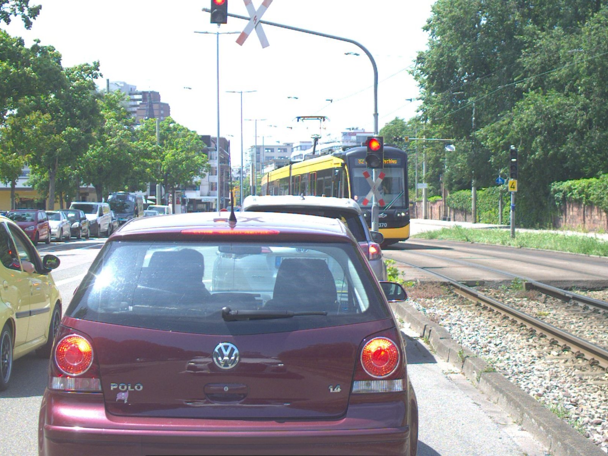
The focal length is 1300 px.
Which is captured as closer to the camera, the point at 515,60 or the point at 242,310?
the point at 242,310

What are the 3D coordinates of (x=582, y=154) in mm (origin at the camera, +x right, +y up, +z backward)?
(14313, 3733, -67118)

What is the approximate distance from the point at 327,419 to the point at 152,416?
705 mm

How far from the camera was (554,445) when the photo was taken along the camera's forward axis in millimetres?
8413

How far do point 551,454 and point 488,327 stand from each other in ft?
27.0

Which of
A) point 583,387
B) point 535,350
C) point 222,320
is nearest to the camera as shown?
point 222,320

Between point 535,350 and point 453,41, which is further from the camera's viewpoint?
point 453,41

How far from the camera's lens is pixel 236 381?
5.16 metres

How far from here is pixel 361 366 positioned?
5227mm

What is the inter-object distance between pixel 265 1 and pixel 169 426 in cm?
2510

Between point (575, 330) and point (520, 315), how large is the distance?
4.63ft

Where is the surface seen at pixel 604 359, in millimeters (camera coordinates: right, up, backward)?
(2977, -1293, -12973)

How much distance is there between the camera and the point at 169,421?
17.0ft

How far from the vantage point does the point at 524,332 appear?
1600 centimetres

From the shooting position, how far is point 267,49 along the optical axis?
29.9 metres

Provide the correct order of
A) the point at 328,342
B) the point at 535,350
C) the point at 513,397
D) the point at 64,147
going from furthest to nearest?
1. the point at 64,147
2. the point at 535,350
3. the point at 513,397
4. the point at 328,342

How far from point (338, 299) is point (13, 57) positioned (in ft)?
155

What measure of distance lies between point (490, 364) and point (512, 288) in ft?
41.1

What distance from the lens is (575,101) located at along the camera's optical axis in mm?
67102

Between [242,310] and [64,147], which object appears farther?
[64,147]

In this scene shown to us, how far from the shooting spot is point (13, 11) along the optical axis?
51660 mm

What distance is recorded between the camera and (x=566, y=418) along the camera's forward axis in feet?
30.2

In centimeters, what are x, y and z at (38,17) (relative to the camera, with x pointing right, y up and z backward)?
(-1050, 827, -5142)
